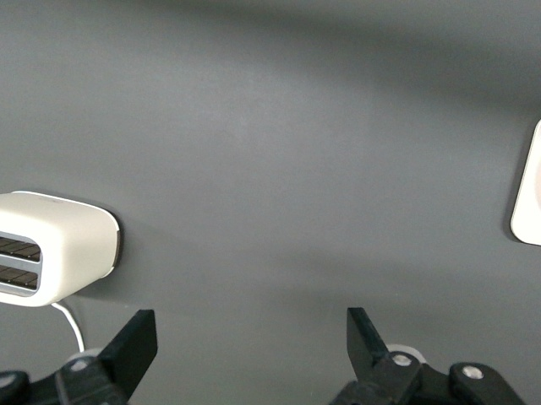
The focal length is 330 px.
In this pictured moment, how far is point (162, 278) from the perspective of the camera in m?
0.608

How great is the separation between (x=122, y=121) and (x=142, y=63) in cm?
10.6

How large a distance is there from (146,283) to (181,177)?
0.211 meters

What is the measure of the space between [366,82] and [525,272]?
0.425 metres

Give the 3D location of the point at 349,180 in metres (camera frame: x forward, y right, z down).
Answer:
(0.562, 0.131, -0.043)

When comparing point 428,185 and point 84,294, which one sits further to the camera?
point 84,294

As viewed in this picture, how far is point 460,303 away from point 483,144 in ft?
0.909

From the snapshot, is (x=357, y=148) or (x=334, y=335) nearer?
(x=357, y=148)

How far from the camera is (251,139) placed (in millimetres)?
566

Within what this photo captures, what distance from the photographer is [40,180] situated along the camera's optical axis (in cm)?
60.1

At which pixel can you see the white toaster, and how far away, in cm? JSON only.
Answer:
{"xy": [56, 245], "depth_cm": 44.3}

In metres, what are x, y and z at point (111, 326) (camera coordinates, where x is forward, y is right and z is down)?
(0.628, -0.313, 0.234)

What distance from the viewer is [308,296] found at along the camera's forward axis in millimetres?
592

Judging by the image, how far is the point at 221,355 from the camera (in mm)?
619

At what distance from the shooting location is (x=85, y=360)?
0.348ft

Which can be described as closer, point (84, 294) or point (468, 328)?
point (468, 328)

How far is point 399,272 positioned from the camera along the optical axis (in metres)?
0.575

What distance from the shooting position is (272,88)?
0.553m
